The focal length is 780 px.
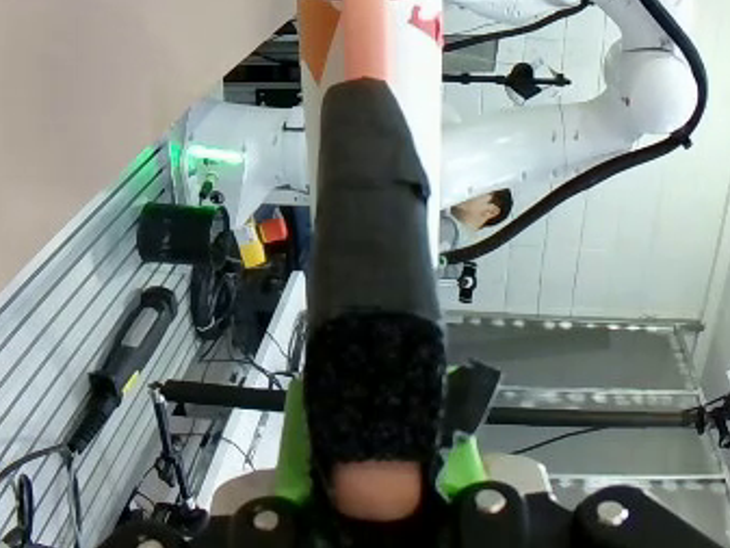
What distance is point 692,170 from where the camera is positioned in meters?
4.156

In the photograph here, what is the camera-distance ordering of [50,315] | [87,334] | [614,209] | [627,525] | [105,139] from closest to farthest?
1. [627,525]
2. [105,139]
3. [50,315]
4. [87,334]
5. [614,209]

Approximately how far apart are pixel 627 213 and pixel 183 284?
12.167ft

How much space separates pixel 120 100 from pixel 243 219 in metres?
0.584

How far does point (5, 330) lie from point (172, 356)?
439 mm

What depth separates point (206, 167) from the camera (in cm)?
106.9

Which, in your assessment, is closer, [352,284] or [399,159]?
[352,284]

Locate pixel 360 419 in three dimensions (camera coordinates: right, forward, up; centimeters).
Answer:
(-0.1, 10.8, -2.0)

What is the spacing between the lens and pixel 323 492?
4.60 inches

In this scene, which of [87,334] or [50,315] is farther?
[87,334]

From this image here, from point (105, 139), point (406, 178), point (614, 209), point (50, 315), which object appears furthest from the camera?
point (614, 209)

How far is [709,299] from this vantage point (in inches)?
175.66

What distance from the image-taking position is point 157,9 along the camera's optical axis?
60.9cm

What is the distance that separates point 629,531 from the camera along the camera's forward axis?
10.1 centimetres

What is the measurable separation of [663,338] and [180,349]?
4120 mm

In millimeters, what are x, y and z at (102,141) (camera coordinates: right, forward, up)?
(-192, 544, 95)

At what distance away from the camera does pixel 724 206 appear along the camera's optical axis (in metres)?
4.195

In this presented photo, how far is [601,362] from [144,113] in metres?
4.207

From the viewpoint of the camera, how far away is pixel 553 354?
178.96 inches

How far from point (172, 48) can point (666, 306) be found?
14.513 ft

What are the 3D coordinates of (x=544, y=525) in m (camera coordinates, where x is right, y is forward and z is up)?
(0.026, 0.110, -0.038)

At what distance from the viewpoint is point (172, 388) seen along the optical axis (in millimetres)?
793

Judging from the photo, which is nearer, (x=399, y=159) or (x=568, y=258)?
(x=399, y=159)
